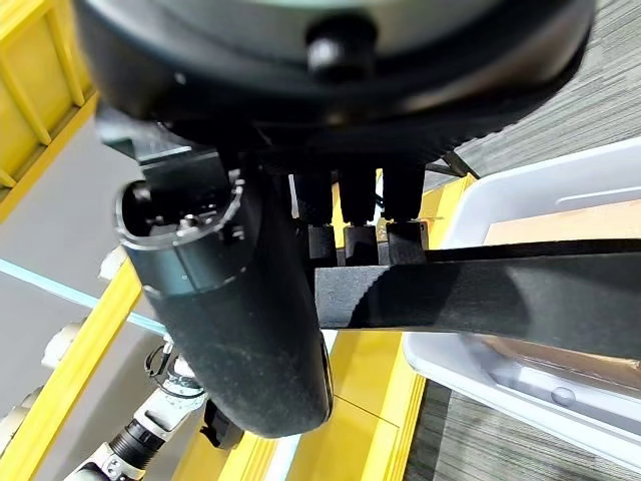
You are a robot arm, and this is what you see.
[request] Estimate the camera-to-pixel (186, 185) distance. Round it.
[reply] About 0.06 m.
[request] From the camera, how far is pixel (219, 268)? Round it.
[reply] Roughly 0.06 m.
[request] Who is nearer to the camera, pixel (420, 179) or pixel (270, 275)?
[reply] Pixel (270, 275) is closer to the camera.
